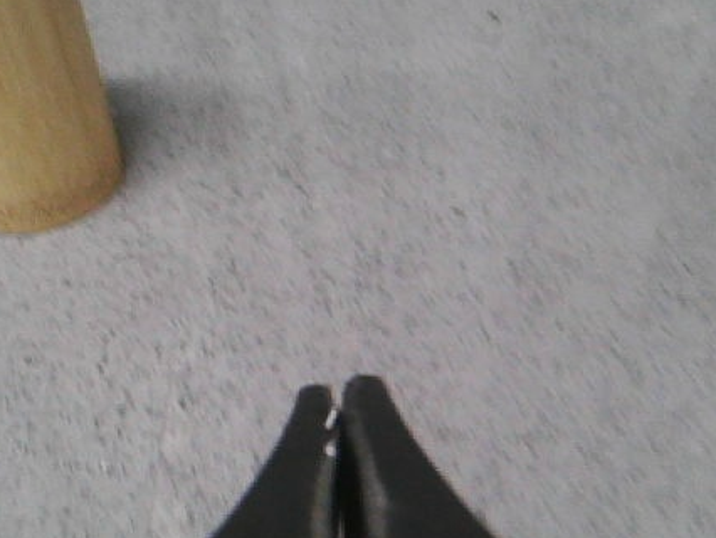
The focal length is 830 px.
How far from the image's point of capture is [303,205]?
0.38 m

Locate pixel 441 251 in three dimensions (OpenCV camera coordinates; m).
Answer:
(0.036, -0.008, 0.364)

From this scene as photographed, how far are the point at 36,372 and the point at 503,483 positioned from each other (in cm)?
17.8

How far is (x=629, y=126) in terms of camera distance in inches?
16.70

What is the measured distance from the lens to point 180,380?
1.038ft

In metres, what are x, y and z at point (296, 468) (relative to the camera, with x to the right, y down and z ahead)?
(-0.007, 0.021, 0.089)

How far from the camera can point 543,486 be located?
0.29 metres

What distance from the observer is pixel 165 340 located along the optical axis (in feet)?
1.08

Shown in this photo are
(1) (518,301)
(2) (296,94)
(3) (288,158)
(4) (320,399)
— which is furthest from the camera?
(2) (296,94)

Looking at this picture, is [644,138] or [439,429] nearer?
[439,429]

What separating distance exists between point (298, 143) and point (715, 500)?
0.24m

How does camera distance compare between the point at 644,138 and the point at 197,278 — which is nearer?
the point at 197,278

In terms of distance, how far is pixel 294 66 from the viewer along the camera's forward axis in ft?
1.52

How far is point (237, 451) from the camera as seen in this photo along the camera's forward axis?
0.973 ft

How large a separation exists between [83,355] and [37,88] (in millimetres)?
107

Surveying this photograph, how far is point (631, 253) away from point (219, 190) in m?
0.19

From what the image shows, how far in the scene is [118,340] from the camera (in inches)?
12.96

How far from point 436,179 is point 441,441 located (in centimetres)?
14.2

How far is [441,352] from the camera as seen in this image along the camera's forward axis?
326 mm

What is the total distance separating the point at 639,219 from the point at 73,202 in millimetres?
255

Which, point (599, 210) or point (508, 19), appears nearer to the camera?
point (599, 210)

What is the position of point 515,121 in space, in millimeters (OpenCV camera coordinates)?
(81, -76, 427)

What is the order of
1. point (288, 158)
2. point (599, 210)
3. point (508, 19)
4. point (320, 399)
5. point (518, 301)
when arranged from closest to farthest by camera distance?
point (320, 399) < point (518, 301) < point (599, 210) < point (288, 158) < point (508, 19)
